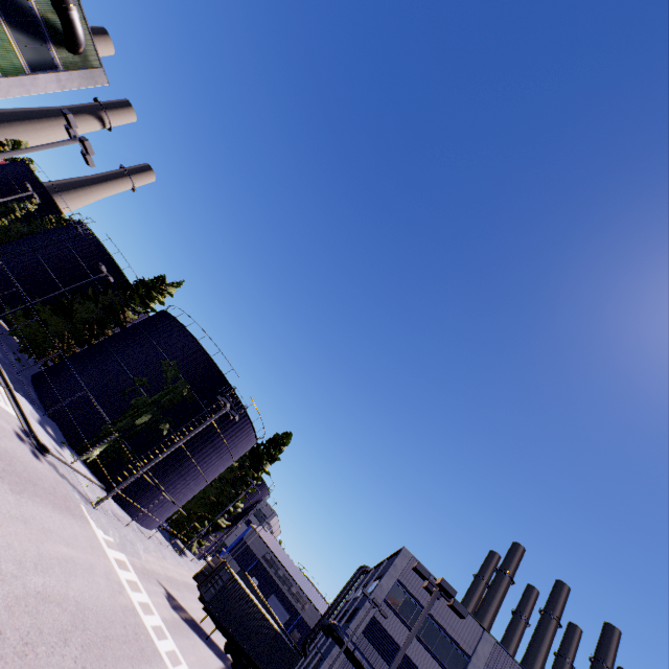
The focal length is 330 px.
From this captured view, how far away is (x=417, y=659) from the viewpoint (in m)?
25.3

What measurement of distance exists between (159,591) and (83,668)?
14.0m

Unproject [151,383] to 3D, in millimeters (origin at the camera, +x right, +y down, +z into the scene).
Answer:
(-15810, 4189, 28828)

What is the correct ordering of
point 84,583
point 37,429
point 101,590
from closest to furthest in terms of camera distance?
point 84,583 < point 101,590 < point 37,429

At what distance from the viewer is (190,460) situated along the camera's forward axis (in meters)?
30.1

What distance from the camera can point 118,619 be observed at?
1449 centimetres

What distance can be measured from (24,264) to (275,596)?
2733 inches

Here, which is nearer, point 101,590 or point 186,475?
point 101,590

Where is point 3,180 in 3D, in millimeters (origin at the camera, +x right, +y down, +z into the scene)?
(-46795, -21808, 47312)

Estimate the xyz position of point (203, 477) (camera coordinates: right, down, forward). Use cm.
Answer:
(-1266, 1377, 3228)

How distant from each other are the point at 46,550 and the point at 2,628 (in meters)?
5.19

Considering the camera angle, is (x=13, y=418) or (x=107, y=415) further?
(x=107, y=415)

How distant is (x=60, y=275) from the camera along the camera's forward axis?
1476 inches

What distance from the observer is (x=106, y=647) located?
12219mm

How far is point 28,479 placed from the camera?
15.8 m

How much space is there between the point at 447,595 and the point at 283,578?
6623 centimetres

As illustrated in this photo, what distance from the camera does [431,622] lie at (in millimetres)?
26891

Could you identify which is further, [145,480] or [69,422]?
[145,480]

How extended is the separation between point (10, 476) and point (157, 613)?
11495mm

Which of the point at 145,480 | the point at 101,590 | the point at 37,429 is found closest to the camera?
the point at 101,590

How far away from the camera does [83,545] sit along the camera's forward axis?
1628 cm

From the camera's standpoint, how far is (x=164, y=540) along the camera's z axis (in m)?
33.7

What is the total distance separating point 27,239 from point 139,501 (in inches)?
1330
